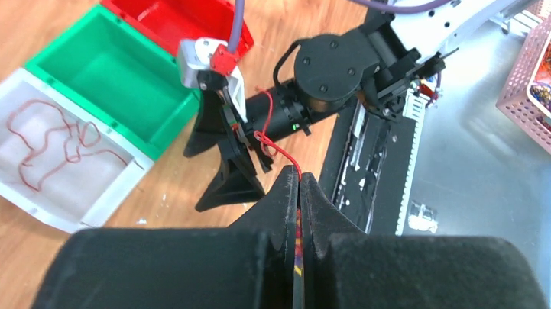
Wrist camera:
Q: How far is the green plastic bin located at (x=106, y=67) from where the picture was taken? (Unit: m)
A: 0.485 m
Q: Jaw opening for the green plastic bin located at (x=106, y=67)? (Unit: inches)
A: 4.7 in
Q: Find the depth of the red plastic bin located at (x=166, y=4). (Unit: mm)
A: 537 mm
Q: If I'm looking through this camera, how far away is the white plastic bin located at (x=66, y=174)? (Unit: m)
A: 0.434 m
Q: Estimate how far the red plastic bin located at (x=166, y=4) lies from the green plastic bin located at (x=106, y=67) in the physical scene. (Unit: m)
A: 0.142 m
